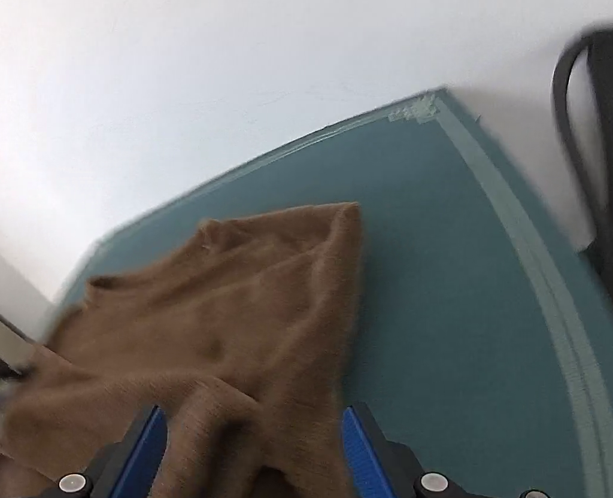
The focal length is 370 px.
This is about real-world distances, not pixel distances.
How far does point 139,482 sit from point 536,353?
0.191 metres

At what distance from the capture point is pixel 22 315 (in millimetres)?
940

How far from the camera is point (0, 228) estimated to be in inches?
27.92

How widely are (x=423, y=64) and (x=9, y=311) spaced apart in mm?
1327

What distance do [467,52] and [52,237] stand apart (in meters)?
0.911

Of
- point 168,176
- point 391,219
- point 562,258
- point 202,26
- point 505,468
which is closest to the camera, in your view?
point 505,468

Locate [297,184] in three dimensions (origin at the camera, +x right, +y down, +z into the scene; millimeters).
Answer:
(-10, -78, 438)

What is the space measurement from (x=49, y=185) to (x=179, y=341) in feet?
1.965

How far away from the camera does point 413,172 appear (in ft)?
1.131

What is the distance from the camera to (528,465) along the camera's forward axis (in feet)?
0.413

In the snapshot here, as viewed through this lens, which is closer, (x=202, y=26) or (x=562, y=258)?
(x=562, y=258)

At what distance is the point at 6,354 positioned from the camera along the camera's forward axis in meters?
0.905

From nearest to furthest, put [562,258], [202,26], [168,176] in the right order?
[562,258]
[202,26]
[168,176]

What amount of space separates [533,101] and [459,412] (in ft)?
1.721

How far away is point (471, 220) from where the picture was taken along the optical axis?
0.259 metres

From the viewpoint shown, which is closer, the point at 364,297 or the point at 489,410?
the point at 489,410

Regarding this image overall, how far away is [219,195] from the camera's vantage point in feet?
1.744

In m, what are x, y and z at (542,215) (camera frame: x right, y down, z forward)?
(0.172, -0.031, 0.229)

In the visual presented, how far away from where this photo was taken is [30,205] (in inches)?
26.32

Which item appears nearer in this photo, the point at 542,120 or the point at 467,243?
the point at 467,243

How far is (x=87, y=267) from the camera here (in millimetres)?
625

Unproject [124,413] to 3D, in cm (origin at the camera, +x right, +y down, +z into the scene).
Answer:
(-12.8, 11.5, 22.1)

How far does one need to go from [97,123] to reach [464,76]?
60.1 cm
